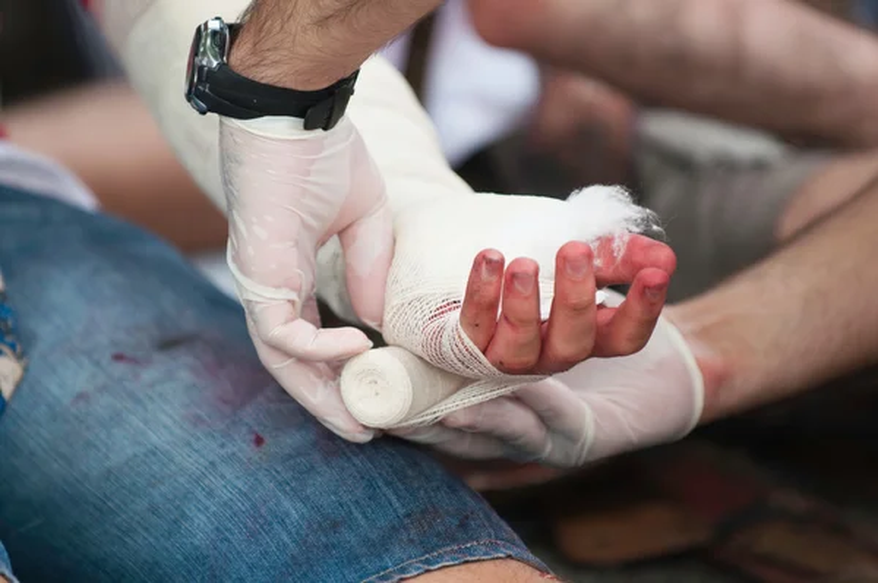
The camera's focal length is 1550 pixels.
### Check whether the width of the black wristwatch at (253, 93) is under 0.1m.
yep

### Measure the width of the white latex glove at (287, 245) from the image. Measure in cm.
about 8.1cm

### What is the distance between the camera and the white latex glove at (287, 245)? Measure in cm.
about 75.6cm

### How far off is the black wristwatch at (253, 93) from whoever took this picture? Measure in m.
about 0.737m

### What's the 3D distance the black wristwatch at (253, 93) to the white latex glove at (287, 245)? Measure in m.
about 0.076m

